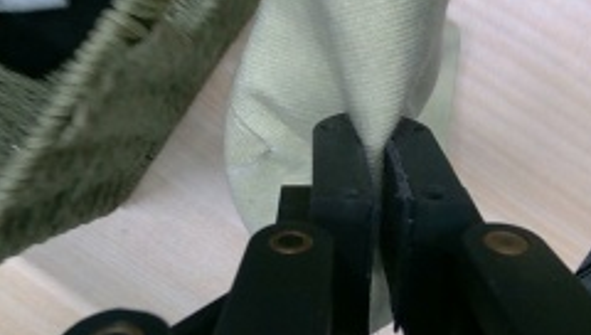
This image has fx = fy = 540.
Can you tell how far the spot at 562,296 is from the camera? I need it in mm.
61 millimetres

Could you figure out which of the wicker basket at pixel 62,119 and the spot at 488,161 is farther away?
the spot at 488,161

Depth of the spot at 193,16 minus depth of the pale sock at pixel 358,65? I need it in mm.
84 millimetres

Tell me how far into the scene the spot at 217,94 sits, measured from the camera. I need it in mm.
255 millimetres

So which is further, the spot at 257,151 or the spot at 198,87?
the spot at 198,87

